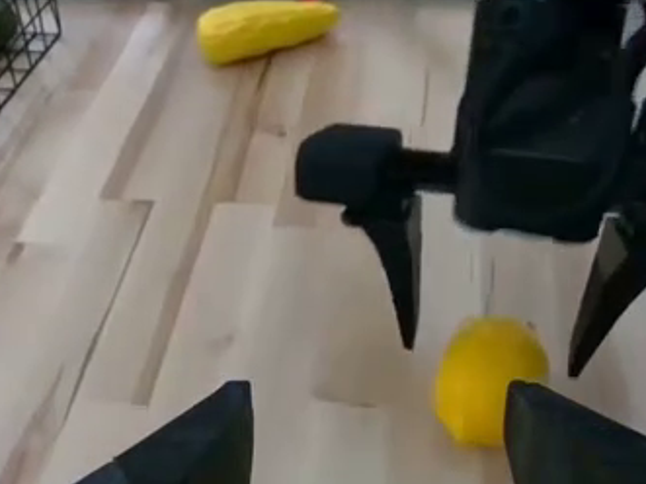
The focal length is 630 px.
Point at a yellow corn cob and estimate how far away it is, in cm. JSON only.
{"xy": [246, 28], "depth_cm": 51.4}
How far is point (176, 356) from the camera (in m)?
0.363
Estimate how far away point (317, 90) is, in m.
0.504
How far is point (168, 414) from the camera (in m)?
0.341
